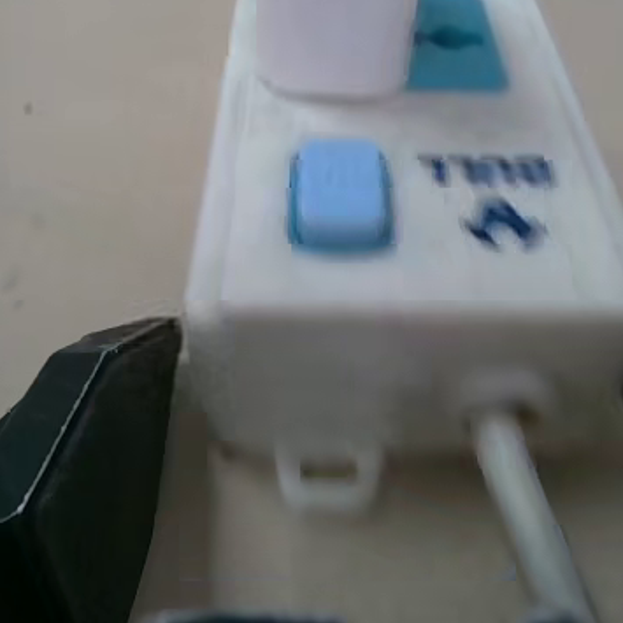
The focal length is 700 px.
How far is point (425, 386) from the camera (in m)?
0.094
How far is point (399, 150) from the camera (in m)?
0.103
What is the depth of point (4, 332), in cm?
11.9
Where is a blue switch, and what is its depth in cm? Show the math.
Pixel: (339, 197)
Endpoints: (288, 197), (390, 197)
Size in the image = 390 − 288 = 102 px
Real size ≈ 1.4 cm
Depth = focal length × real size / size in the image = 700 × 1.4 / 102 = 9.6 cm
